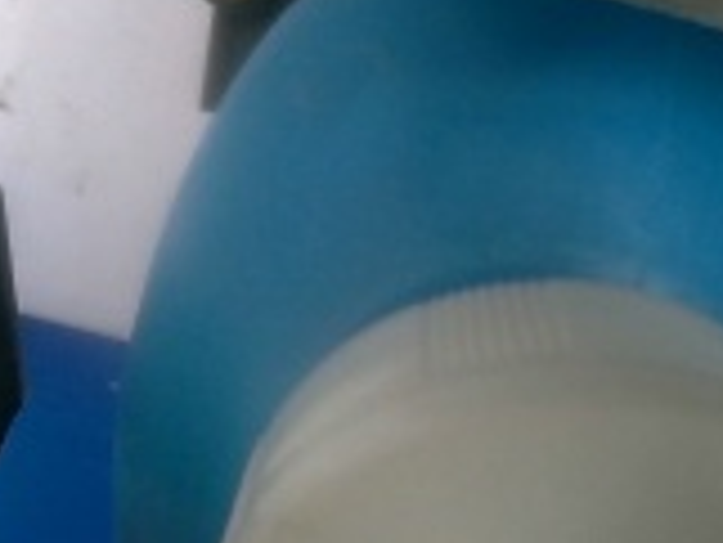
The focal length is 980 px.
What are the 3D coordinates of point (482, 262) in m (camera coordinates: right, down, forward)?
(0.008, -0.001, 0.068)

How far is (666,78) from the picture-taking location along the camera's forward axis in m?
0.071

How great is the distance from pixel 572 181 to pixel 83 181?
31.8cm

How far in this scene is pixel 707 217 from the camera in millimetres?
70

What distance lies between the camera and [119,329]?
38.3 cm

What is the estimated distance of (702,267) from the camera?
0.070 m

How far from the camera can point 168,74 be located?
0.347m

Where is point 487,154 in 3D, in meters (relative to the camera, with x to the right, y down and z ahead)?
(0.009, -0.009, 0.070)

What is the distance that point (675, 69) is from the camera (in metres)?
0.071

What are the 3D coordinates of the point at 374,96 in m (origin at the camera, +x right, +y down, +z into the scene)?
(0.001, -0.014, 0.075)

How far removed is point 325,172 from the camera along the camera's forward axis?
2.95 inches

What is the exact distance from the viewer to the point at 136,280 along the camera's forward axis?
1.232ft

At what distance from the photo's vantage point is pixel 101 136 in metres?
0.356
